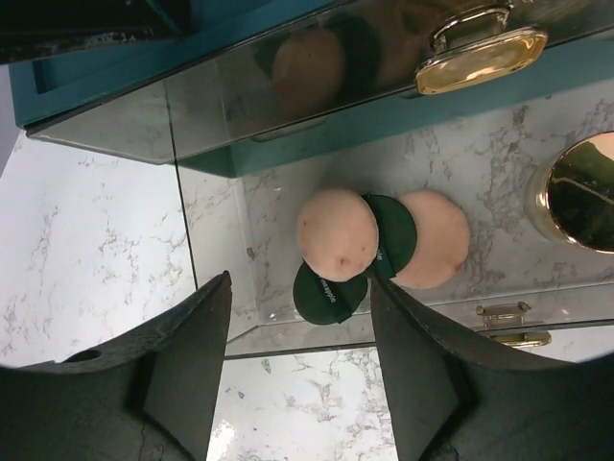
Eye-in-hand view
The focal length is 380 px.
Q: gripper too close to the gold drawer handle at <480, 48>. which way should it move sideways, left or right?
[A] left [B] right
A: [A]
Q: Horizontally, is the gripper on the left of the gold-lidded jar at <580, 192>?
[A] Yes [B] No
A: [A]
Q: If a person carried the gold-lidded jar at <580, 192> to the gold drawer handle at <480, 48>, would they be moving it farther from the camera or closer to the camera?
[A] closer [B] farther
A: [A]
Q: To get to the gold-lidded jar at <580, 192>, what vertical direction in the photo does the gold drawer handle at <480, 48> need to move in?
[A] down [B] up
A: [A]
